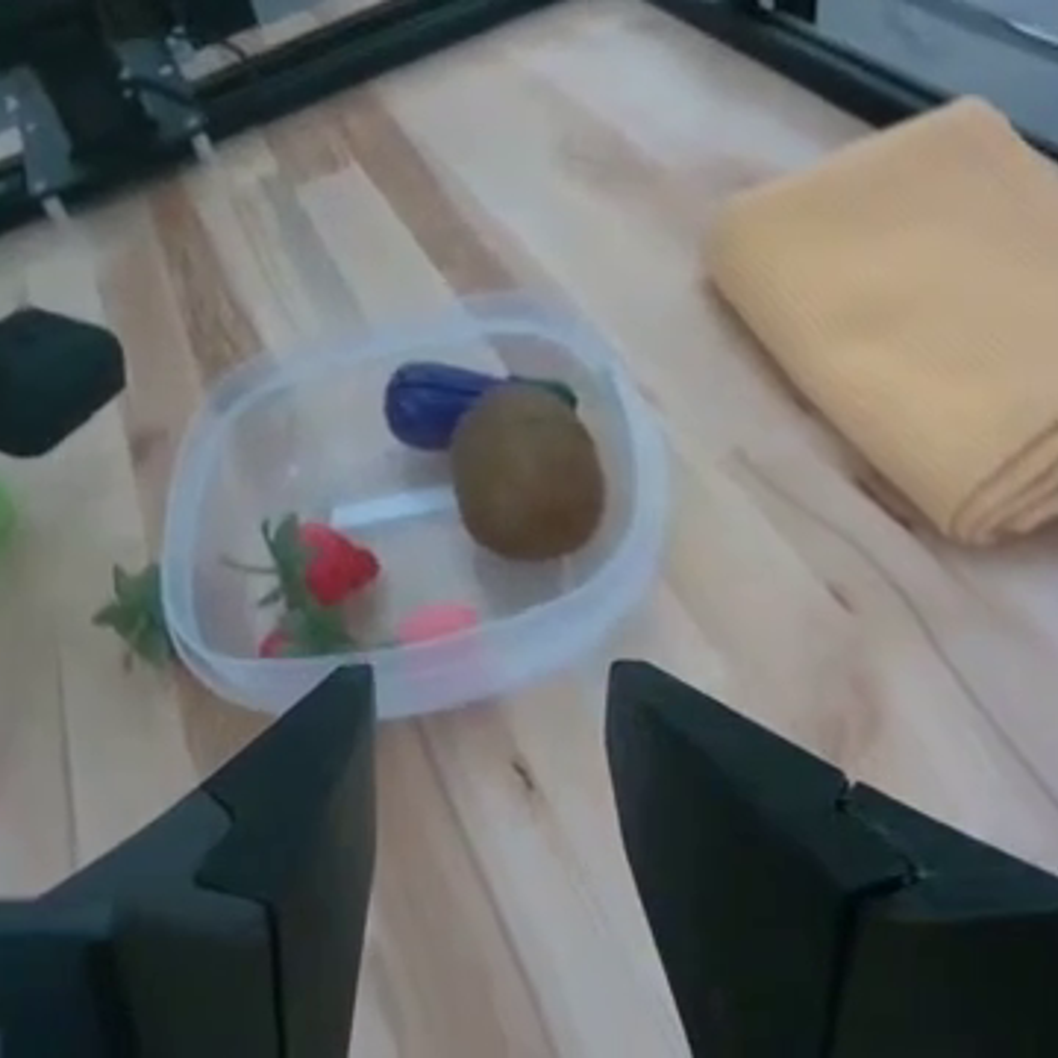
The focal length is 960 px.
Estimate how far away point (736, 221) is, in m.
0.40
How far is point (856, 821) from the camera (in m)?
0.07
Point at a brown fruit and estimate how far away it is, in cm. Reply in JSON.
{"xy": [527, 465], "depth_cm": 31.2}
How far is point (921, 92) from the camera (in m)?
0.46
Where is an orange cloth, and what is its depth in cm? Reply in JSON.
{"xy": [1035, 351], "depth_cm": 31.6}
